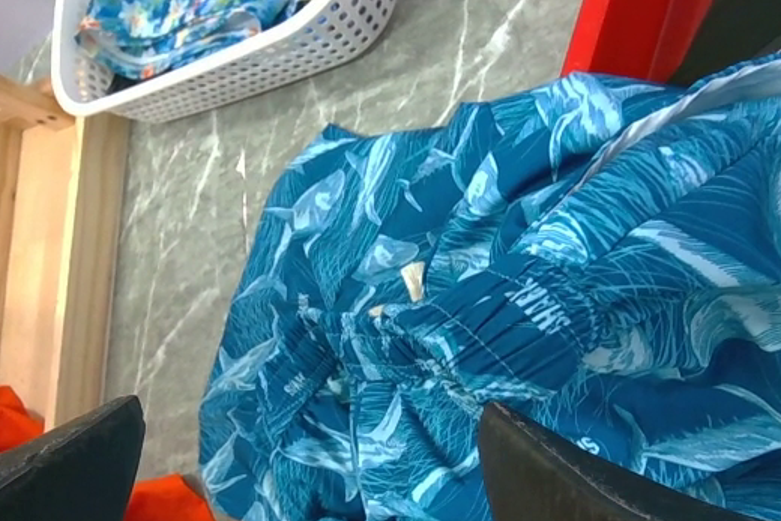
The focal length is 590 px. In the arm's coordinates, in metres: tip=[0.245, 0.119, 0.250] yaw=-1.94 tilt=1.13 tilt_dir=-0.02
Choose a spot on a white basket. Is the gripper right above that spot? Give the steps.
White basket: pixel (343, 20)
Where the gripper would land: (570, 419)
Error right in the picture ≈ -0.113 m
Error up in the picture ≈ 0.267 m
Picture right, in the arm's axes = (cos(yaw), sin(yaw)) = (cos(-1.94), sin(-1.94)) = (-0.361, -0.933)
Picture up, in the arm's axes = (-sin(yaw), cos(yaw)) = (0.933, -0.361)
Move = error right × picture right + error up × picture up = -0.113 × (-0.361, -0.933) + 0.267 × (0.933, -0.361) = (0.290, 0.009) m
Target = tip + move = (0.245, 0.119) + (0.290, 0.009) = (0.535, 0.128) m
Distance to move = √(0.290² + 0.009²) = 0.290 m
Lined up (within 0.02 m)? 0.290 ≥ 0.02, so no
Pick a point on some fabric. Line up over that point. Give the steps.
Fabric: pixel (571, 255)
Where the gripper would land: (570, 419)
Error right in the picture ≈ 0.056 m
Error up in the picture ≈ 0.040 m
Picture right, in the arm's axes = (cos(yaw), sin(yaw)) = (cos(-1.94), sin(-1.94)) = (-0.361, -0.933)
Picture up, in the arm's axes = (-sin(yaw), cos(yaw)) = (0.933, -0.361)
Move = error right × picture right + error up × picture up = 0.056 × (-0.361, -0.933) + 0.040 × (0.933, -0.361) = (0.017, -0.067) m
Target = tip + move = (0.245, 0.119) + (0.017, -0.067) = (0.262, 0.052) m
Distance to move = √(0.017² + (-0.067)²) = 0.069 m
Lined up before the move (within 0.02 m)? 0.069 ≥ 0.02, so no
